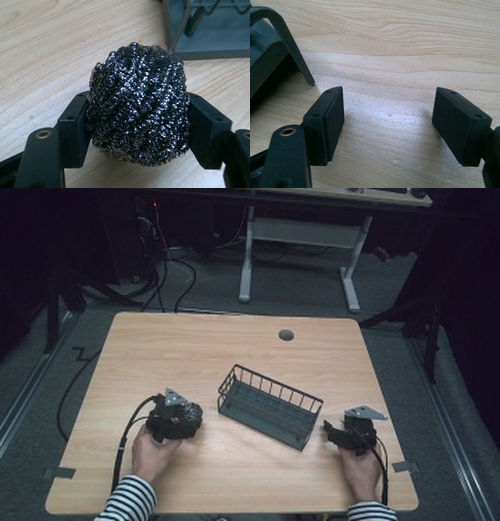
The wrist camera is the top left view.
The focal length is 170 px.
Query: Camera-to-point x=54, y=119 range?
A) 23.8 cm
B) 42.9 cm
C) 77.5 cm
D) 13.2 cm
Result: D
Query: Camera-to-point x=205, y=84 range?
A) 10.1 cm
B) 15.7 cm
Result: B
Query: Camera-to-dark steel wool scrubber at x=138, y=106 range?
A) 3.8 cm
B) 13.1 cm
C) 7.1 cm
Result: C
Query: Camera-to-point x=126, y=84 range?
A) 11.8 cm
B) 7.2 cm
Result: B
Query: Camera-to-point x=79, y=30 range?
A) 16.9 cm
B) 36.5 cm
Result: A
Query: Camera-to-point x=228, y=103 range?
A) 8.1 cm
B) 27.8 cm
C) 4.4 cm
D) 15.0 cm
Result: D
